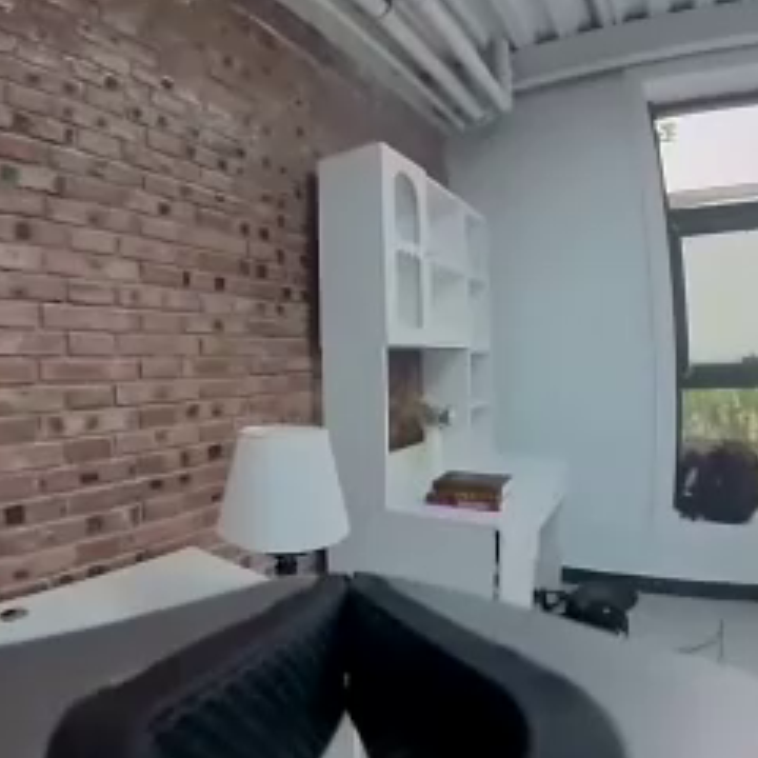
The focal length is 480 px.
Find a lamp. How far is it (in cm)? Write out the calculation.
Position in the image: (279, 494)
Edge pixels: (225, 499), (342, 499)
Apparent size = 342 - 225 = 117 px
Actual size ≈ 18.2 cm
Depth = focal length · actual size / apparent size = 480 · 18.2 / 117 = 74.7 cm
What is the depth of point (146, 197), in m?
1.14
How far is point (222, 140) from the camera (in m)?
1.34
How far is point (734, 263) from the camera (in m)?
2.07
